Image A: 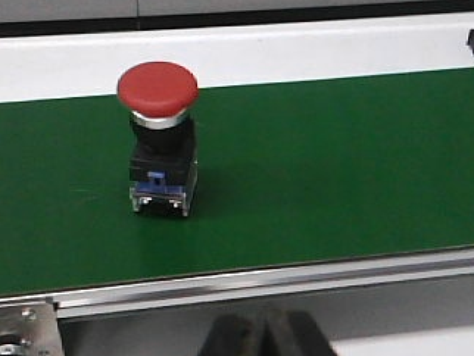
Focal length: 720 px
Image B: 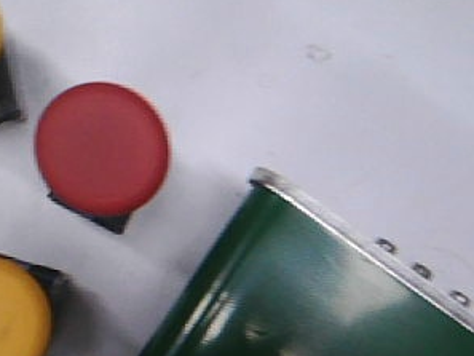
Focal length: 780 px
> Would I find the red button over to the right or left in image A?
left
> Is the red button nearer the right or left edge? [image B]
left
